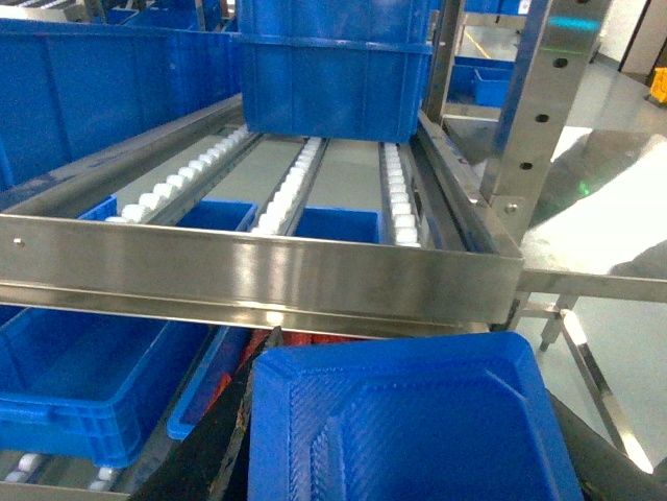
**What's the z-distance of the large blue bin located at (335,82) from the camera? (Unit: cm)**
about 73.0 cm

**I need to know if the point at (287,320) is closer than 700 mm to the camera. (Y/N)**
Y

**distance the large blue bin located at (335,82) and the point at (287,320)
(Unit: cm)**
about 50.2 cm

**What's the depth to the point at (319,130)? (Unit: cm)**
about 77.8 cm

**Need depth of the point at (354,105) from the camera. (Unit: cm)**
about 74.7 cm

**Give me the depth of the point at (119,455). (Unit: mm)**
about 713 mm

